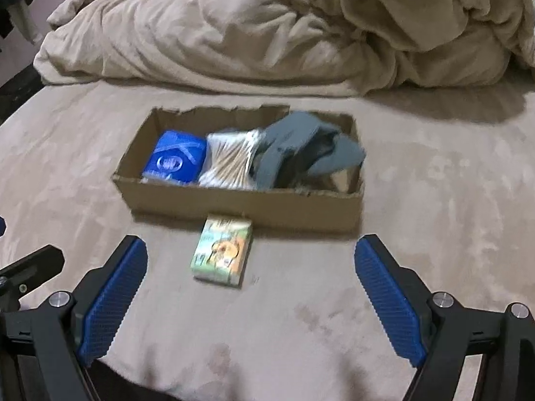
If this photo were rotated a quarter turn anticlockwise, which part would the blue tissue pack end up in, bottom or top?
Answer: bottom
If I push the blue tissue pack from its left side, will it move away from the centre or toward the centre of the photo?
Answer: toward the centre
